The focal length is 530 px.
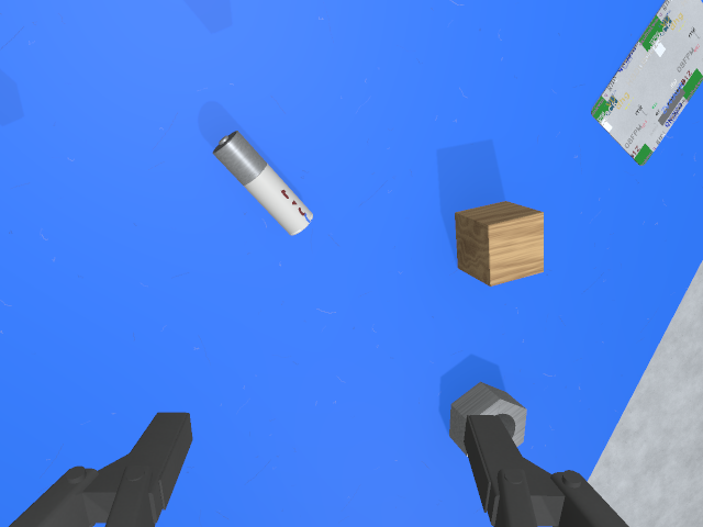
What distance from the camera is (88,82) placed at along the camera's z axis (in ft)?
0.68

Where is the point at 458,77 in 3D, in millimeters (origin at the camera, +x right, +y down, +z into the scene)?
(52, -90, 258)

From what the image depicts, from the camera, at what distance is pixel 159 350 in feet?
0.81

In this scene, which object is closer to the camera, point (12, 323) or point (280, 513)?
point (12, 323)

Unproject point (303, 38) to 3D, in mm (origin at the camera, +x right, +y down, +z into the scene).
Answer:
(-21, -96, 228)

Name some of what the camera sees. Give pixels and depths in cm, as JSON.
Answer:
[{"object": "card", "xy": [659, 77], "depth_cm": 29.8}, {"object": "nut", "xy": [487, 404], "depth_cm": 30.1}, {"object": "battery", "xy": [263, 182], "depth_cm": 22.6}, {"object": "cube", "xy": [500, 242], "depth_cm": 25.5}]

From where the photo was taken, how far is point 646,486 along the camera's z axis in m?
1.50

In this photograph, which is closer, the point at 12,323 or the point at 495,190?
the point at 12,323

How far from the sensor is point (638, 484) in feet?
4.89

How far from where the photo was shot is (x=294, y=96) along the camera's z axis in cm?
23.4

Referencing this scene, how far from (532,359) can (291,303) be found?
0.16 m

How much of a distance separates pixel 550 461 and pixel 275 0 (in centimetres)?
32.5

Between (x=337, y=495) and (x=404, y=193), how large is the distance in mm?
176

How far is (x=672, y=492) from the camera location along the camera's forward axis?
155.6cm

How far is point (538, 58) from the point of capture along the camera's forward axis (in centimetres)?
27.0

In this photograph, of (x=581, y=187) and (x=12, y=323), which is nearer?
(x=12, y=323)

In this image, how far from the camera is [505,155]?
0.916 feet

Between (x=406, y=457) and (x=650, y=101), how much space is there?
0.25 m
